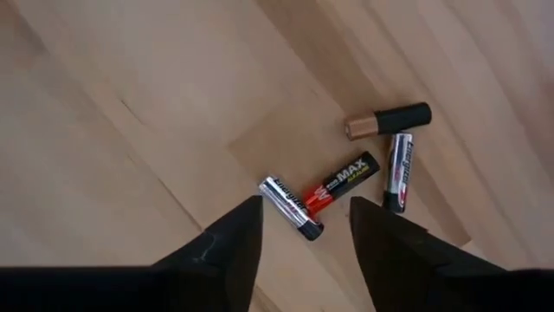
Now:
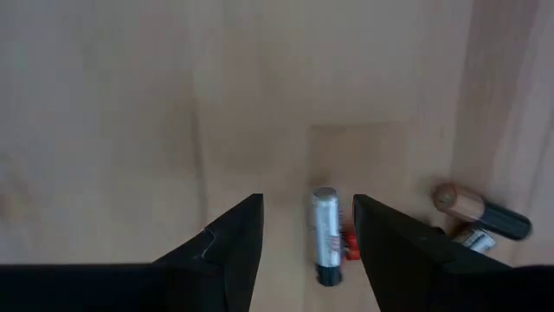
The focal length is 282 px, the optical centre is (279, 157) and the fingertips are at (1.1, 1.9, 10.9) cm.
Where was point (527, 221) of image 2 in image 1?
[422, 104]
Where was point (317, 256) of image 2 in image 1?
[293, 223]
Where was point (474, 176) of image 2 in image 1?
[362, 98]
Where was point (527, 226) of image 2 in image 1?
[427, 107]
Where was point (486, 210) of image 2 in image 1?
[379, 119]
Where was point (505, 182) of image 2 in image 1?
[390, 85]
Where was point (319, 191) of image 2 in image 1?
[262, 180]
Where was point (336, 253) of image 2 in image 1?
[299, 213]
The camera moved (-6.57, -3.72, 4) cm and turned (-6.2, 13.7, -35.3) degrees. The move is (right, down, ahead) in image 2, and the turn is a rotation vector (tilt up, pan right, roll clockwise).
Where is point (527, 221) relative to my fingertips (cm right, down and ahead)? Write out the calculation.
In image 1: (422, 104)
Lens distortion: small
Corrected for the turn = (422, 104) rotated by (6.2, -13.7, 35.3) degrees = (362, 147)
Parallax in x = 362 - 527 = -165 px
Pixels from centre = 362 - 279 = 83 px
Depth = (focal length * move right - pixels from centre * move ahead) / parallax = (282 * (-6.57) - 83 * 4) / (-165) = (-1852.74 - 332) / (-165) = -2184.74 / (-165) = 13.2 cm
Right of the camera ~ 11.8 cm
Down from the camera ~ 3.0 cm
Offset = (right, down, depth) - fingertips = (11.8, 3.0, 13.2) - (1.1, 1.9, 10.9) = (10.7, 1.1, 2.3) cm
Between the fingers? no
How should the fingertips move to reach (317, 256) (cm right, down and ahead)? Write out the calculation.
In image 1: (293, 223)
Lens distortion: small
Corrected for the turn = (293, 223) rotated by (6.2, -13.7, 35.3) degrees = (197, 170)
Parallax in x = 197 - 317 = -120 px
Pixels from centre = 197 - 279 = -82 px
Depth = (focal length * move right - pixels from centre * move ahead) / parallax = (282 * (-6.57) - (-82) * 4) / (-120) = (-1852.74 - (-328)) / (-120) = -1524.74 / (-120) = 12.7 cm
Right of the camera = (x - centre x) * depth / focal length = (317 - 279) * 12.7 / 282 = 1.7 cm
Down from the camera = (y - centre y) * depth / focal length = (256 - 157) * 12.7 / 282 = 4.5 cm
Offset = (right, down, depth) - fingertips = (1.7, 4.5, 12.7) - (1.1, 1.9, 10.9) = (0.6, 2.6, 1.8) cm
Between the fingers? no
